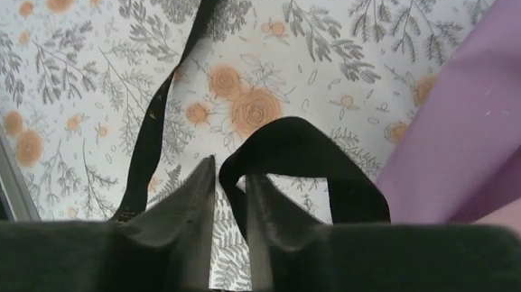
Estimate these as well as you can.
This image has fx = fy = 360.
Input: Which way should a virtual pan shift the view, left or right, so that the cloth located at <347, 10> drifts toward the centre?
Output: right
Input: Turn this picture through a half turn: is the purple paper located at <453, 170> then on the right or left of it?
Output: left
